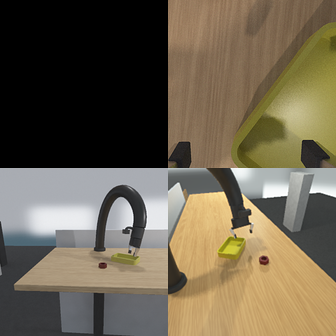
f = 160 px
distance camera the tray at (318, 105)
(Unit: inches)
That's 6.6 in.
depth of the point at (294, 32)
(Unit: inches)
Maybe 6.8 in.
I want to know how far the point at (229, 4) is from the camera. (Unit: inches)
Somewhere near 6.8 in.
